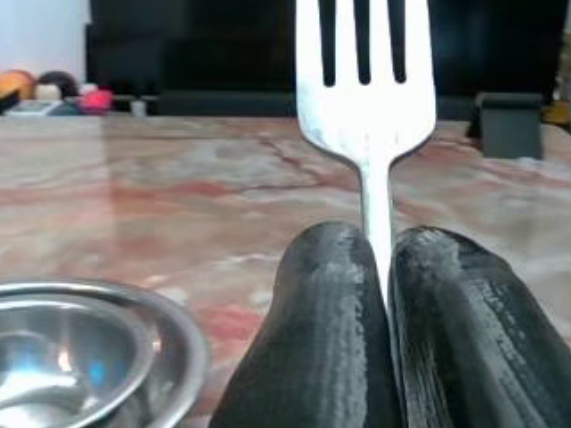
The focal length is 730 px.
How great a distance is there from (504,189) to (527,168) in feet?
0.287

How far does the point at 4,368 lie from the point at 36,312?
0.026 m

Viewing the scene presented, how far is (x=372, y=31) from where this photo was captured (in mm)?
126

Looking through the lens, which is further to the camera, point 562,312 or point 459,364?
point 562,312

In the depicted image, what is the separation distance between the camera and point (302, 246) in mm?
96

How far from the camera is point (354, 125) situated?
12.0 cm

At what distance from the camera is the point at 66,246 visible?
50.9 cm

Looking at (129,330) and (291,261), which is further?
(129,330)

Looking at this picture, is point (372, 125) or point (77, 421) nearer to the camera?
point (372, 125)

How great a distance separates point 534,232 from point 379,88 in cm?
45.5

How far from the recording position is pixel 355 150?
0.119 m

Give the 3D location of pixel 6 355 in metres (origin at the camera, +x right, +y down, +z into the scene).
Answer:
(-0.115, 0.058, 0.290)

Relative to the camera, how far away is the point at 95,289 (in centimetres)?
31.5

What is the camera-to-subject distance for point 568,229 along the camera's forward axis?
548mm

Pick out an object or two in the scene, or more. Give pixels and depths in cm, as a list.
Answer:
- fork (368, 113): 12.1 cm

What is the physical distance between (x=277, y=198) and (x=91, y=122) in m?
0.417

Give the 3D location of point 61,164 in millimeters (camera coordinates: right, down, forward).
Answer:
(-229, -49, 743)

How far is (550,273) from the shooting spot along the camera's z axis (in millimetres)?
466
